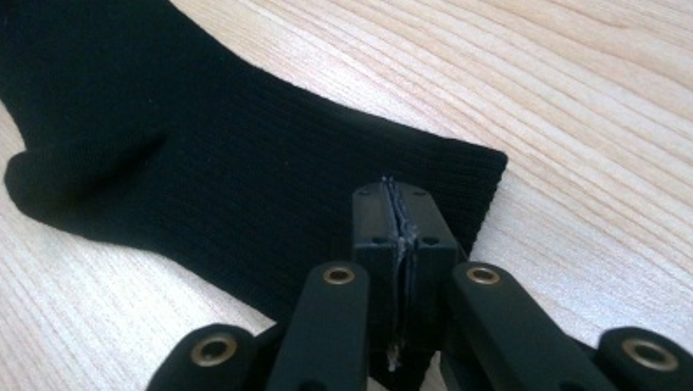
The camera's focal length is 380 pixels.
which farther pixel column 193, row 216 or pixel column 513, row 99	pixel column 513, row 99
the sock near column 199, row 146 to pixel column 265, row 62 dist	5.4 centimeters
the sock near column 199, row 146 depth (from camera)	11.9 centimeters
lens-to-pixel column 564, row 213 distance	11.5 centimeters
